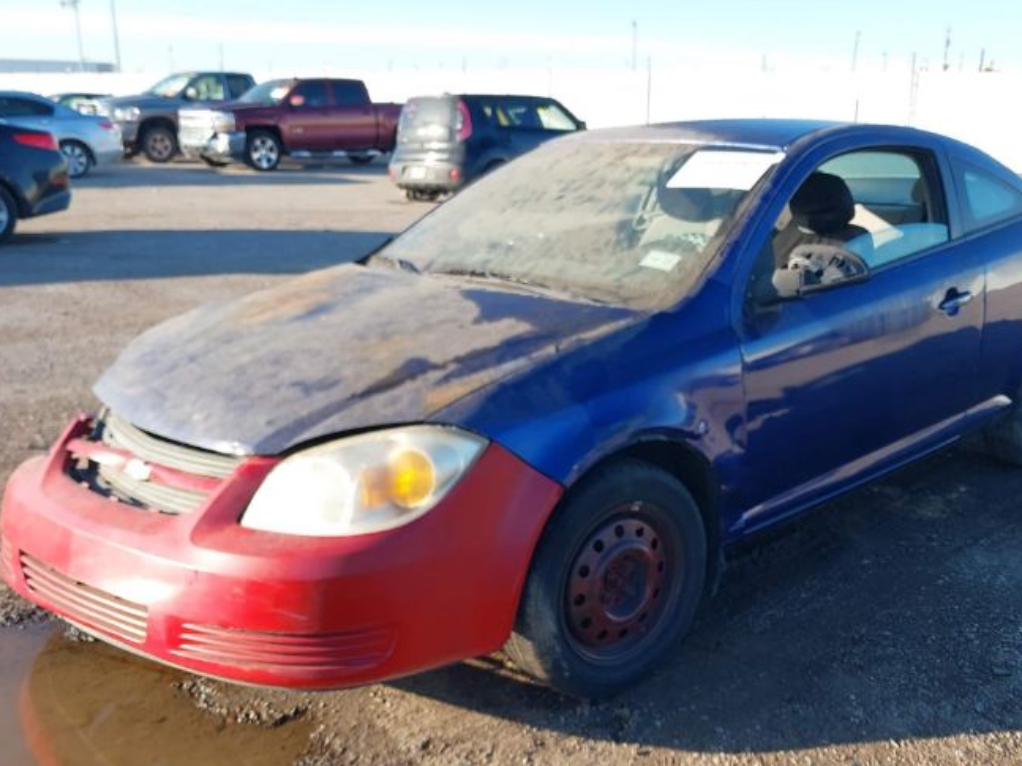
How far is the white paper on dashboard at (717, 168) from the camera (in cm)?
377.9
